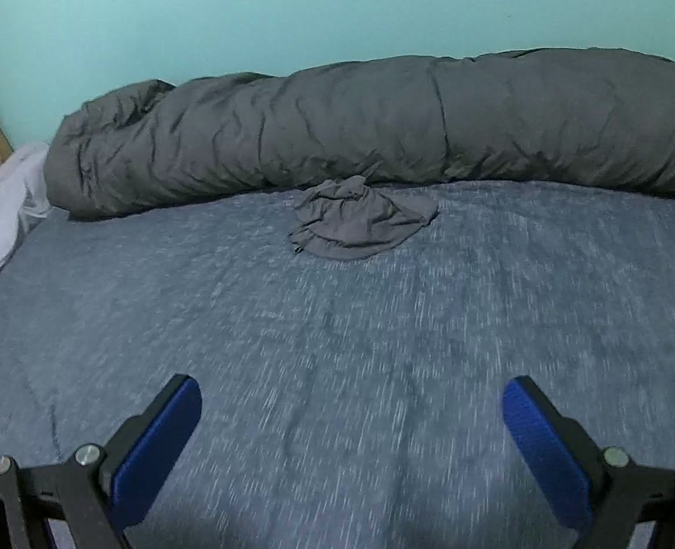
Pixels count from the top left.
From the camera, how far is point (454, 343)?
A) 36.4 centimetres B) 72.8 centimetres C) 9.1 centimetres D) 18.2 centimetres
A) 36.4 centimetres
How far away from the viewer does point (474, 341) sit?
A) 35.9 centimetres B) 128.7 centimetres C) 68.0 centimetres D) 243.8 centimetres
A) 35.9 centimetres
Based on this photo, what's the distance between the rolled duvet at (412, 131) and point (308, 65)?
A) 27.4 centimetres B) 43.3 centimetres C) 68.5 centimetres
B) 43.3 centimetres
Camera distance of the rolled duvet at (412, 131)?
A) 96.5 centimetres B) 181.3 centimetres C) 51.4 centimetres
C) 51.4 centimetres
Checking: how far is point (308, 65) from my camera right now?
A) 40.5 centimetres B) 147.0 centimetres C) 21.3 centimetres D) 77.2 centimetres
D) 77.2 centimetres
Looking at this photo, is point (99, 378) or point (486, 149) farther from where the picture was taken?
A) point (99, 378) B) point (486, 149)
B) point (486, 149)
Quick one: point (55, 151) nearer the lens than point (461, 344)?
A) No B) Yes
A) No
